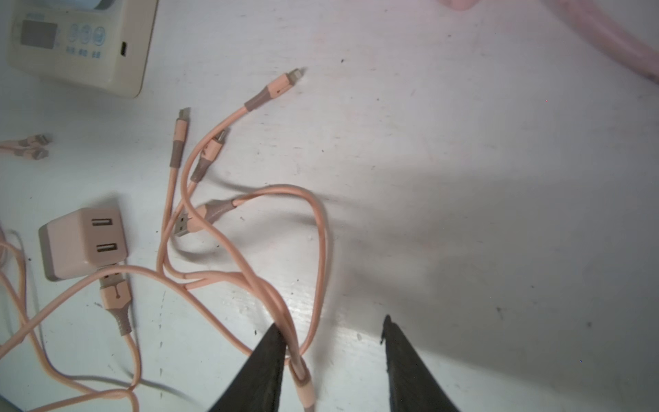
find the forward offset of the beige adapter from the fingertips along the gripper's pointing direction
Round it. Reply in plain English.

0.07 m in the pointing direction.

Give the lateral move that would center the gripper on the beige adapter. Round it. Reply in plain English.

Probably 0.17 m left.

